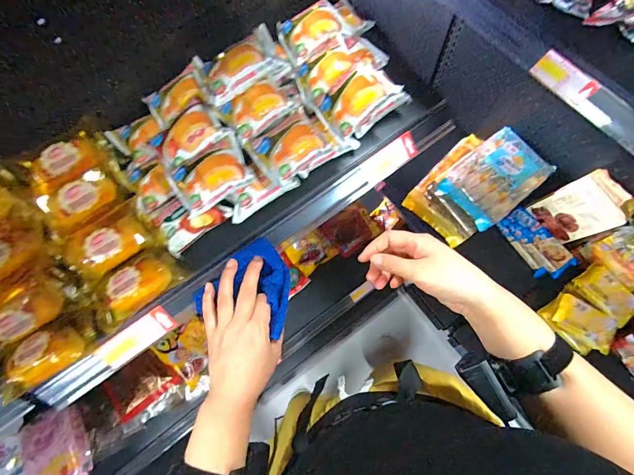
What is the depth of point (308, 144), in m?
0.410
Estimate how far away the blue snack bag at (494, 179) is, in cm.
92.2
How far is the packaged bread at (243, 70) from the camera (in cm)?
42.3
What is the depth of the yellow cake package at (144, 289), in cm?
41.1
